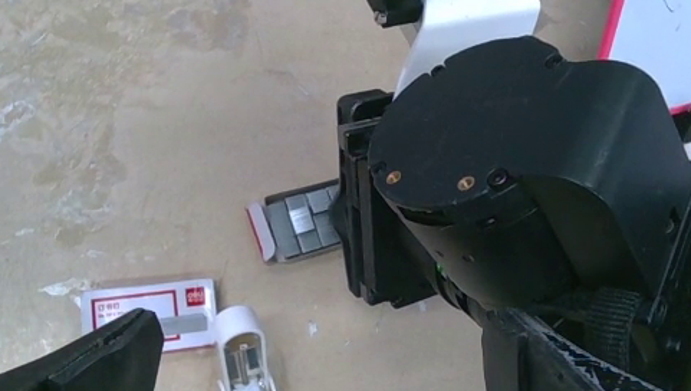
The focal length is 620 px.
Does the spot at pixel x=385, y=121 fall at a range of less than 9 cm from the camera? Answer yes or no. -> No.
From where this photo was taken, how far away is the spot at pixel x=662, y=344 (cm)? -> 15 cm.
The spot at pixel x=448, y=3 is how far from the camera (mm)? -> 224 mm.
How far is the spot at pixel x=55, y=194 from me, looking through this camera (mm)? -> 346 mm.
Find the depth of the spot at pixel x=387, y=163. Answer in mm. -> 159 mm.
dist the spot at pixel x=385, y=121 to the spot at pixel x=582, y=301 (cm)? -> 7 cm.
